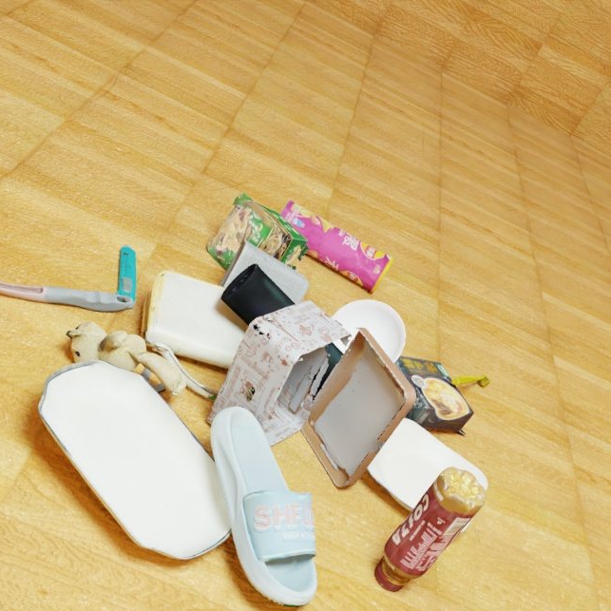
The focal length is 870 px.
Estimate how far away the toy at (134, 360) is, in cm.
107.6
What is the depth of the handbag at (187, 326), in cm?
118.4
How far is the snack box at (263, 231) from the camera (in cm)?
141.4
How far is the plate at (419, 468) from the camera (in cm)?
118.1
